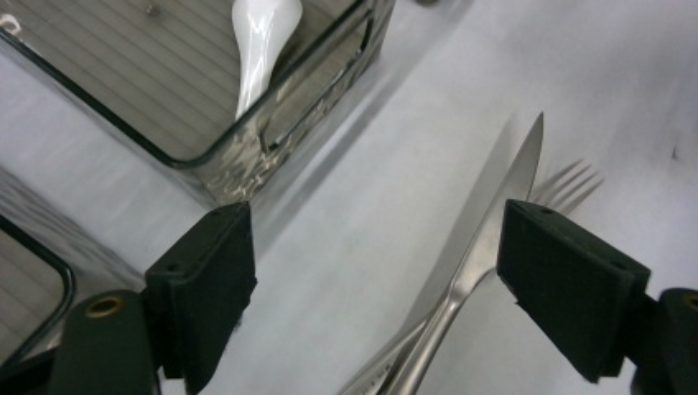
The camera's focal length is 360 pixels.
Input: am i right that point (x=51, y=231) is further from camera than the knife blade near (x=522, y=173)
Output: no
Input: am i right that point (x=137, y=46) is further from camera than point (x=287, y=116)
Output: yes
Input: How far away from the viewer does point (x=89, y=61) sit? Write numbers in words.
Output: two hundred ten millimetres
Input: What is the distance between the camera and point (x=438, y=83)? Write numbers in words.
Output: two hundred thirty-six millimetres
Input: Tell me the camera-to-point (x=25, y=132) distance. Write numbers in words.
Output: one hundred ninety-four millimetres
